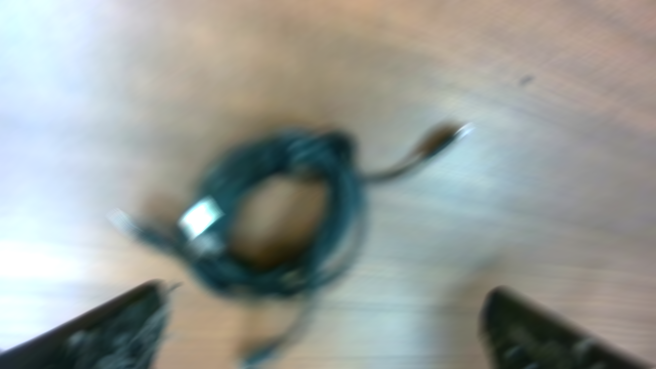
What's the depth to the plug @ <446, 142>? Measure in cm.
about 20.2 centimetres
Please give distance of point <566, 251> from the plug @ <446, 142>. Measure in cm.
about 15.4 centimetres
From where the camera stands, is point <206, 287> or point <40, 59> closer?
point <40, 59>
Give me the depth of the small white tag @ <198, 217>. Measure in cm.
about 17.2 centimetres
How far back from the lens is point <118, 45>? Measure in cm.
about 14.2 centimetres
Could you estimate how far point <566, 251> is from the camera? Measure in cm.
about 26.3 centimetres
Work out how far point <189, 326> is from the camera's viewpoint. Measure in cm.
about 18.8 centimetres
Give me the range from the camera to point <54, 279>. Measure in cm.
about 16.1 centimetres
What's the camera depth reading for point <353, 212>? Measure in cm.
about 19.7 centimetres
